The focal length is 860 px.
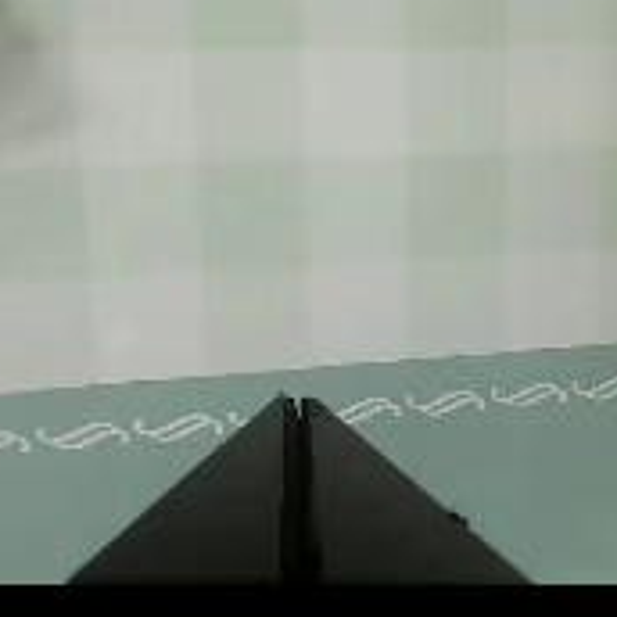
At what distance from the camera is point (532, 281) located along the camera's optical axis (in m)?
0.33

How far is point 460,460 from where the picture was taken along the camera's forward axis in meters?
0.34

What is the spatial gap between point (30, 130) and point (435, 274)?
6.07 inches

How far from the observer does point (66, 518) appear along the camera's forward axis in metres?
0.32

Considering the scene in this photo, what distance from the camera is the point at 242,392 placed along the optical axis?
0.32m

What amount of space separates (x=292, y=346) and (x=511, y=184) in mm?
103

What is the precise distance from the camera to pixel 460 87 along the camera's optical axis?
1.034ft

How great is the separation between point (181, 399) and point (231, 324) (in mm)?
33

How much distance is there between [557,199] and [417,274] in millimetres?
62

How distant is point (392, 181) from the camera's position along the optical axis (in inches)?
12.49

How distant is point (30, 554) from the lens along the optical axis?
315mm

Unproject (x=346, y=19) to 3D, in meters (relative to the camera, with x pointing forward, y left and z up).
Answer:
(0.303, -0.013, 0.102)

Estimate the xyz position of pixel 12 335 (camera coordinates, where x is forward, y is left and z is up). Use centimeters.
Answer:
(30.4, 10.4, -0.9)

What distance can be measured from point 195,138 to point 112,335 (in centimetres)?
7.6

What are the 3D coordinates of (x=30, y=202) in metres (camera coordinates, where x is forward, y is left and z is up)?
(0.297, 0.096, 0.036)

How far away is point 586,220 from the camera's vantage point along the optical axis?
334mm

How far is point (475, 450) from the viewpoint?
34.1 centimetres

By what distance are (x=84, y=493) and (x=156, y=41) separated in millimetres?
163
